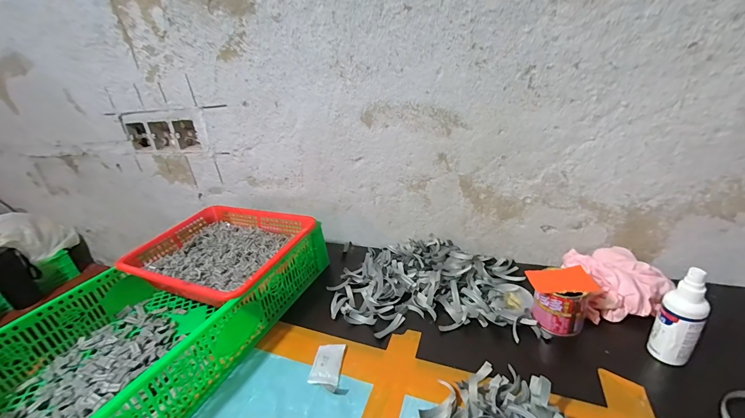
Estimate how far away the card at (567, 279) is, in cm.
45.2
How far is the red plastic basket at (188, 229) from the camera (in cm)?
62.1
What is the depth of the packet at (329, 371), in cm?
44.8
